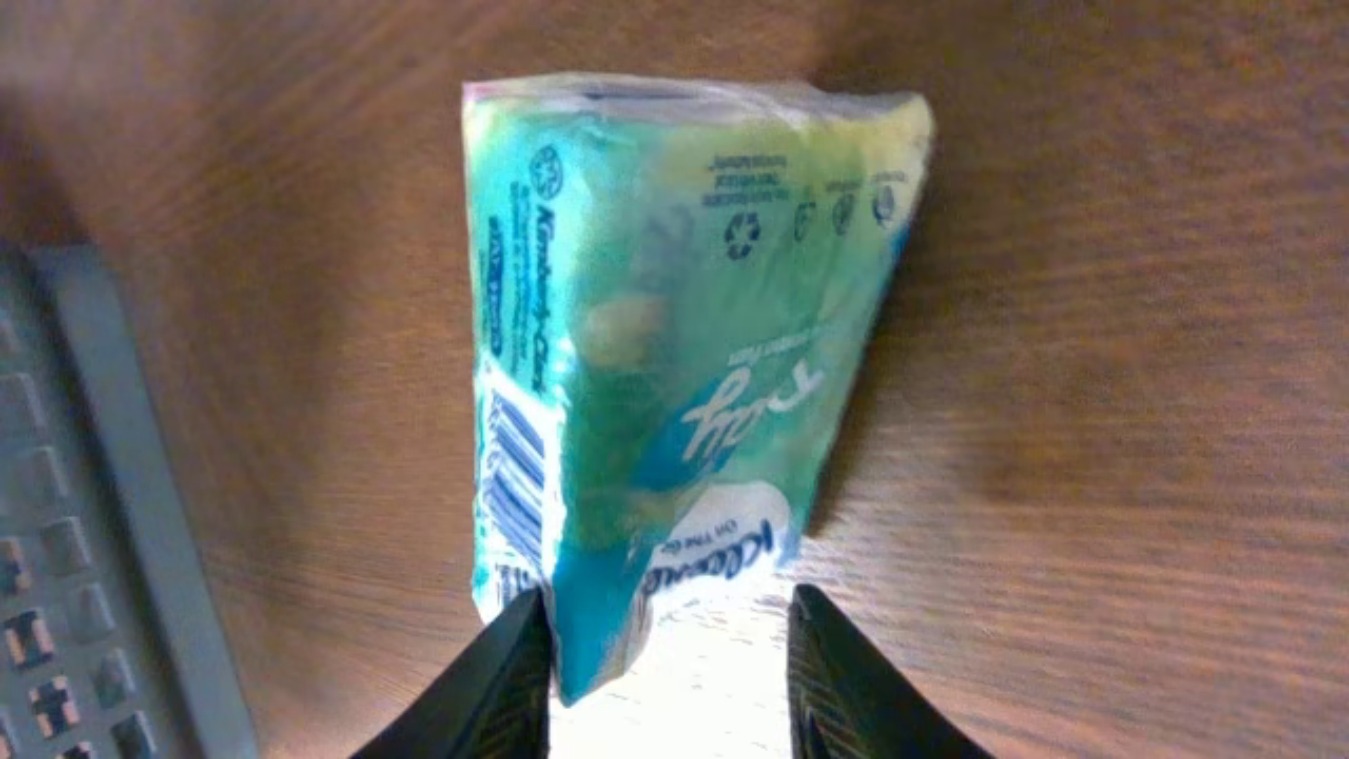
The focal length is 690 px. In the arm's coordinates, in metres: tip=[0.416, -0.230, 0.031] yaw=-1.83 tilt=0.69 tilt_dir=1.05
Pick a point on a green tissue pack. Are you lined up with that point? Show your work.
Green tissue pack: pixel (675, 317)
Going straight down, the gripper lands at: (670, 622)
Offset right in the picture ≈ 0.008 m
Offset up in the picture ≈ 0.045 m
Picture right, in the arm's axes = (cos(yaw), sin(yaw)) = (cos(-1.83), sin(-1.83)) = (-0.256, -0.967)
Picture up, in the arm's axes = (-sin(yaw), cos(yaw)) = (0.967, -0.256)
Move = offset right × picture right + offset up × picture up = 0.008 × (-0.256, -0.967) + 0.045 × (0.967, -0.256) = (0.041, -0.019) m
Goal = tip + move = (0.416, -0.230) + (0.041, -0.019) = (0.457, -0.249) m
Distance to move = √(0.041² + (-0.019)²) = 0.045 m
Lined up (within 0.02 m)? 0.045 ≥ 0.02, so no
